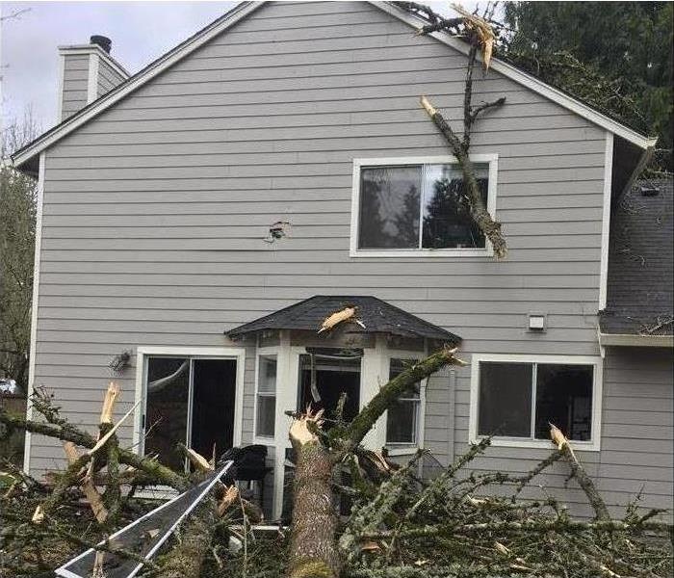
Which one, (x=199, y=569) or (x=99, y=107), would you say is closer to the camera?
(x=199, y=569)

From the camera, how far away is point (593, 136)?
8391 millimetres

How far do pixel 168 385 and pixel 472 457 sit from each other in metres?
4.94

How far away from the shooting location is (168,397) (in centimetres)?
948

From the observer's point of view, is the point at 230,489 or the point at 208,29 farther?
the point at 208,29

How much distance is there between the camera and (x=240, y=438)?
9.06 metres

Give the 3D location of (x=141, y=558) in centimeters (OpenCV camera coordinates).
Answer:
(-105, 144, 412)

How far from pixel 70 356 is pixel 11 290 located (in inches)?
266

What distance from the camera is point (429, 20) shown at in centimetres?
883

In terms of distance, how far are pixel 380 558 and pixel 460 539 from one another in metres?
0.79

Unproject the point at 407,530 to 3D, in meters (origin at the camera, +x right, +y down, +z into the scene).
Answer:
(0.43, 1.46, 4.66)

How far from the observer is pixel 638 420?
814 centimetres

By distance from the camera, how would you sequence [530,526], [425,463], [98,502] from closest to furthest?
[530,526], [98,502], [425,463]

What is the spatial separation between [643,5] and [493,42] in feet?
24.6

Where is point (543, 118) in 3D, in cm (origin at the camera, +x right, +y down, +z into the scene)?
(229, -188, 855)

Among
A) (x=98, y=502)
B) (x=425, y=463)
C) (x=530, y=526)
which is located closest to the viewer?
(x=530, y=526)

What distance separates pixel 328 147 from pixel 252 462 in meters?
3.74

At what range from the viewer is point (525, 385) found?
27.8 feet

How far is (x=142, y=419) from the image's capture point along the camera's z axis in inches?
371

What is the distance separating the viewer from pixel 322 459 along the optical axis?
18.4 feet

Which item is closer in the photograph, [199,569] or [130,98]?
[199,569]

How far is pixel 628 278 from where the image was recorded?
887 centimetres

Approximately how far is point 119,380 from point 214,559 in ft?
15.8
